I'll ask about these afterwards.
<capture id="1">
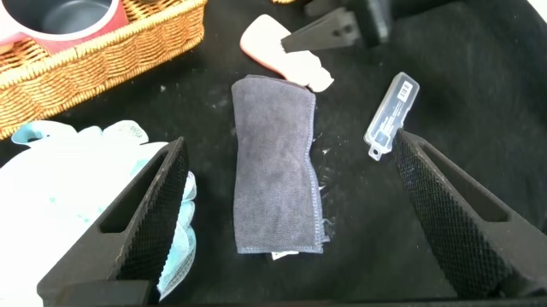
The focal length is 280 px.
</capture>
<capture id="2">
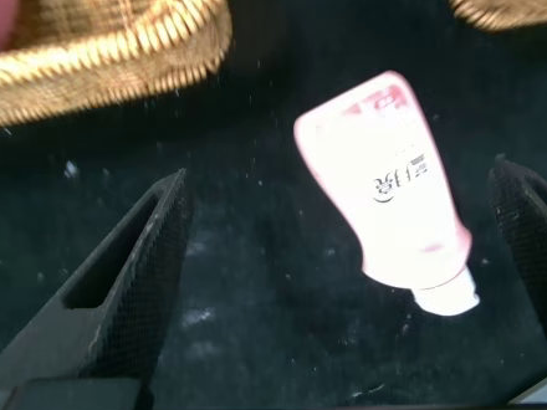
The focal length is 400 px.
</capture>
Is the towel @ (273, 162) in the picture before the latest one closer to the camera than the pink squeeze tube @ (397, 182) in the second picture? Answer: no
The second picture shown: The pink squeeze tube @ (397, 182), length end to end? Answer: about 9.5 centimeters
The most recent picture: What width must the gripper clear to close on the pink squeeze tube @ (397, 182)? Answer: about 4.9 centimeters
